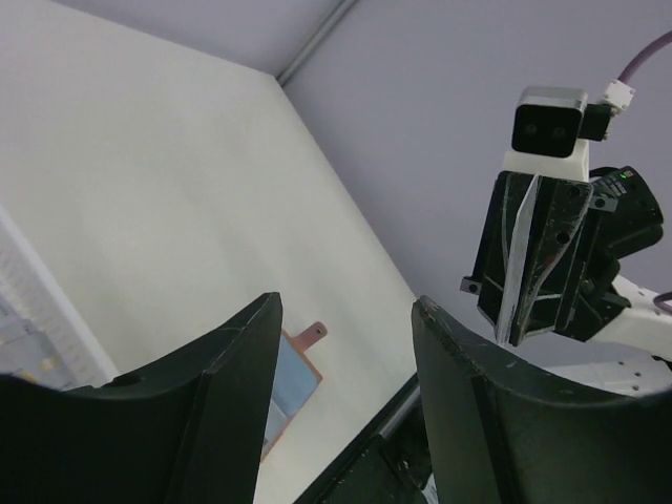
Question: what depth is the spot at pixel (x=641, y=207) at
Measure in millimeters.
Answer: 334 mm

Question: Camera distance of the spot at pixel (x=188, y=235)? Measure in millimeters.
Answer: 496 mm

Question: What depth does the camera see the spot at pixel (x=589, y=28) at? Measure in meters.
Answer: 0.689 m

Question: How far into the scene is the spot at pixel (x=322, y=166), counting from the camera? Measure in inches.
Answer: 34.5 in

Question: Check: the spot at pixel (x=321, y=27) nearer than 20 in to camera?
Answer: no

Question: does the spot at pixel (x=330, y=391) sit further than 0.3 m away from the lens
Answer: yes

